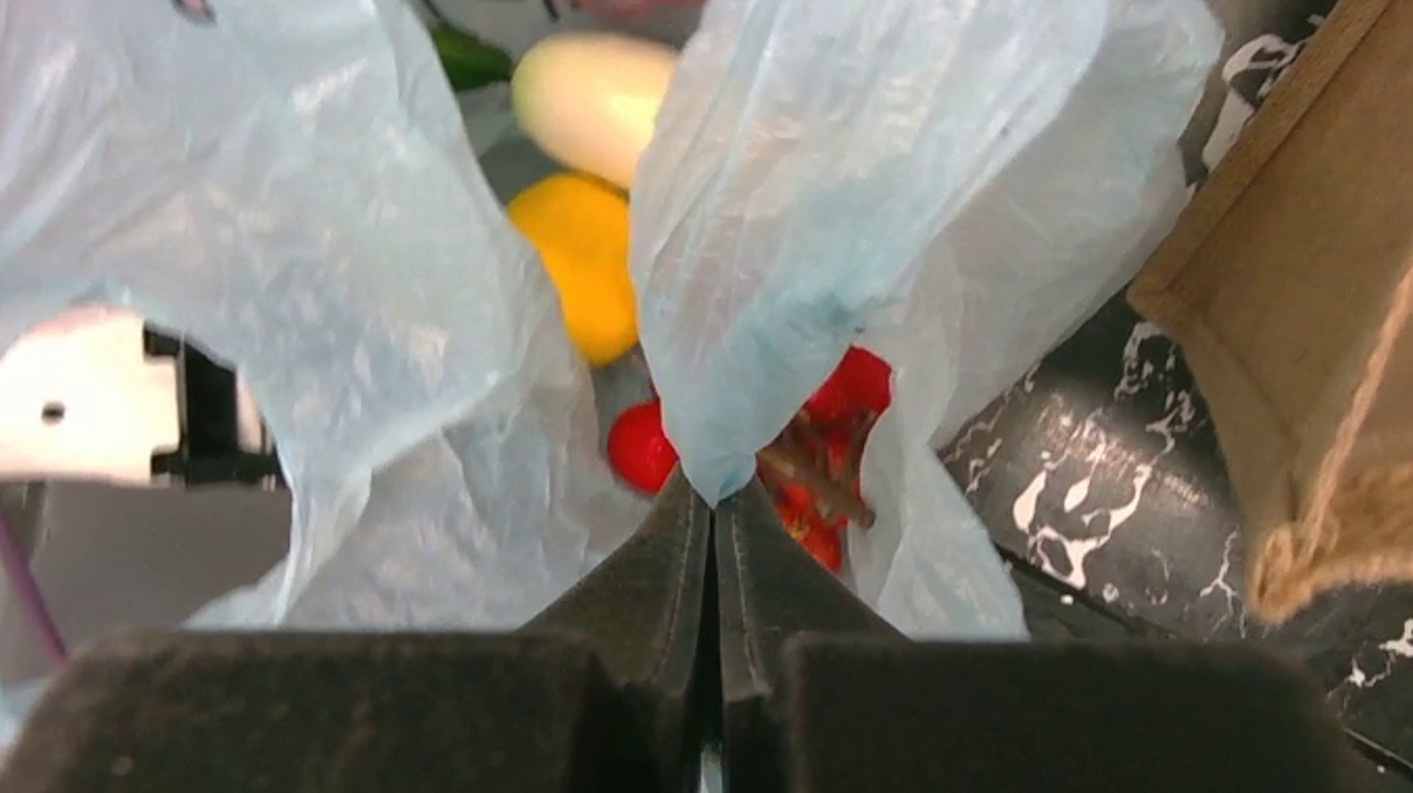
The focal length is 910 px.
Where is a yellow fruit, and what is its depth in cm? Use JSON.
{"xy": [566, 213], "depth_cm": 37.3}
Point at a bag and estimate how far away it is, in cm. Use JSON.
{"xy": [1384, 353], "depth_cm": 11.3}
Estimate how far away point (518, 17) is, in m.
0.417
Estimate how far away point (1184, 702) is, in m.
0.032
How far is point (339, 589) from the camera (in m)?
0.252
